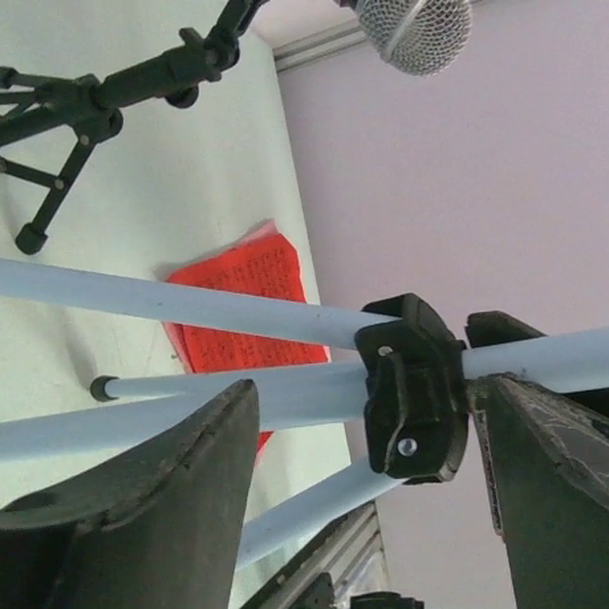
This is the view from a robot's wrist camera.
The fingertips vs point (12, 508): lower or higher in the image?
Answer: higher
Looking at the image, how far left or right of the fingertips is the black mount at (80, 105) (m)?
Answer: 0.170 m to the left
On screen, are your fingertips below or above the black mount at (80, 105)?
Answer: below
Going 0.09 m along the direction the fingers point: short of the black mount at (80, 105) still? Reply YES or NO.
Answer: YES
